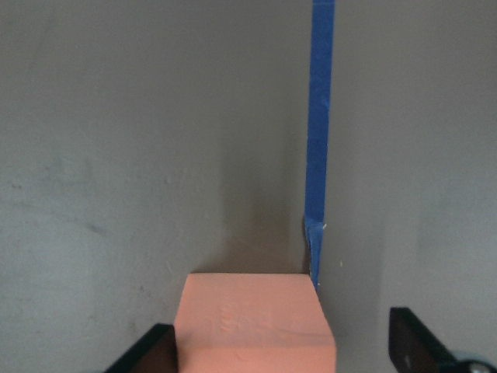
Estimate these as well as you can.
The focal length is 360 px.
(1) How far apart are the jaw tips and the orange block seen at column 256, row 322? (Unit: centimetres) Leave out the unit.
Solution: 2.5
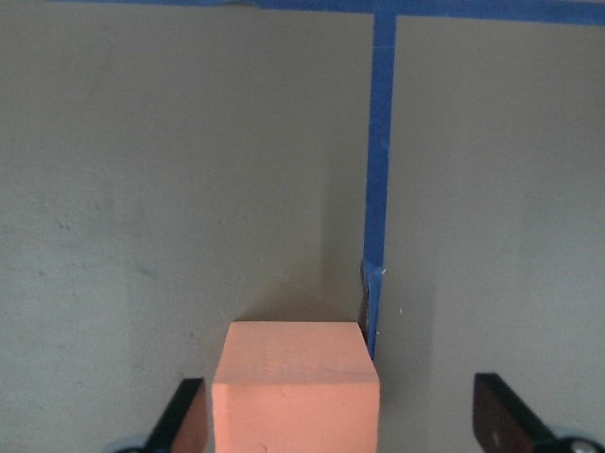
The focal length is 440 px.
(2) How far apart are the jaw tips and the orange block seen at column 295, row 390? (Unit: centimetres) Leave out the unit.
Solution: 1.7
